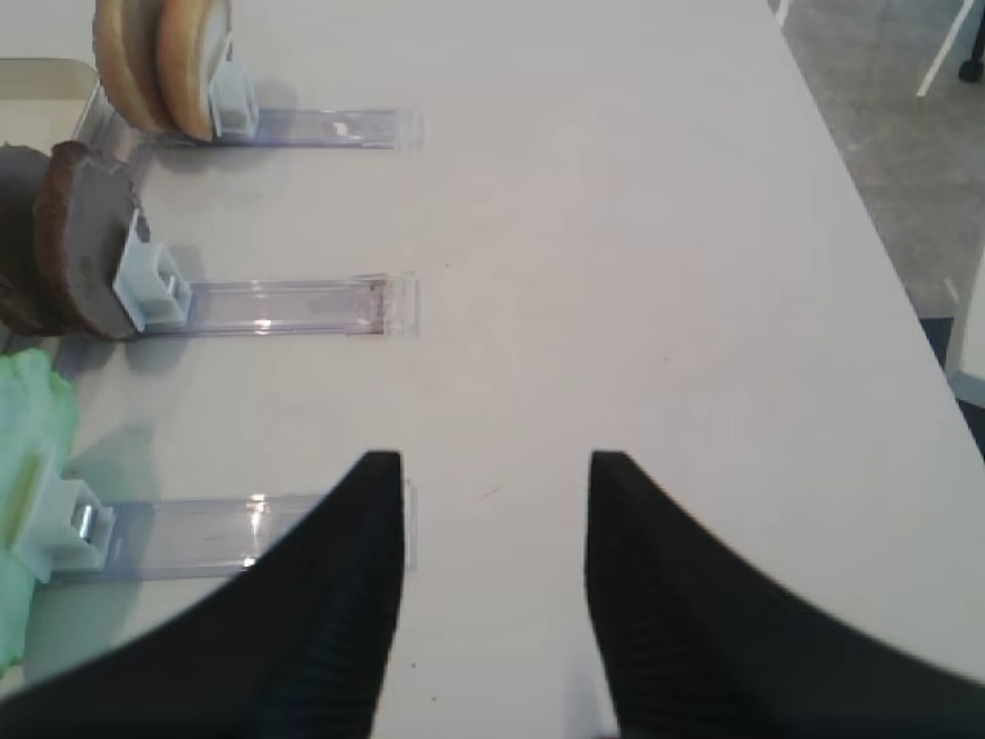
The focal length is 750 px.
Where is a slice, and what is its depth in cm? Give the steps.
Position in the image: (193, 30)
Edge pixels: (158, 64), (215, 70)
Apparent span = sqrt((215 - 158)^2 + (70 - 64)^2) = 57 px
True span: about 2.9 cm
Distance = focal length * true span / apparent span = 750 * 2.9 / 57 = 38.2 cm
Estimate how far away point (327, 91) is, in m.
0.474
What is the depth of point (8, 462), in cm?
24.6
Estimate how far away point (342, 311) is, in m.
0.367
